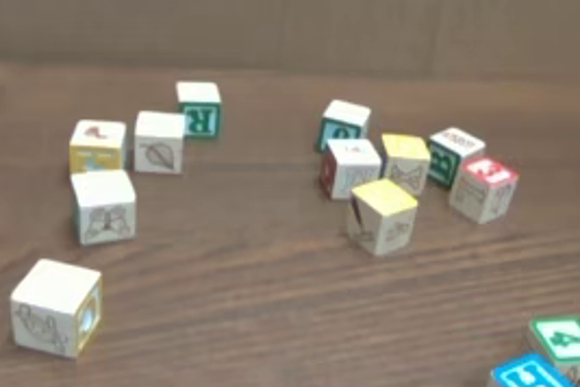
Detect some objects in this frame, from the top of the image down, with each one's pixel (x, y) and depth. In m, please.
white letter block: [342, 120], 0.499 m
green letter block: [203, 120], 0.500 m
white letter block: [159, 135], 0.446 m
white letter block: [94, 144], 0.423 m
white letter block: [450, 148], 0.488 m
white letter block: [407, 155], 0.468 m
white letter block: [348, 164], 0.451 m
green letter block: [444, 164], 0.493 m
white letter block: [483, 190], 0.457 m
white letter block: [105, 211], 0.381 m
white letter block: [381, 216], 0.405 m
white letter block: [57, 307], 0.305 m

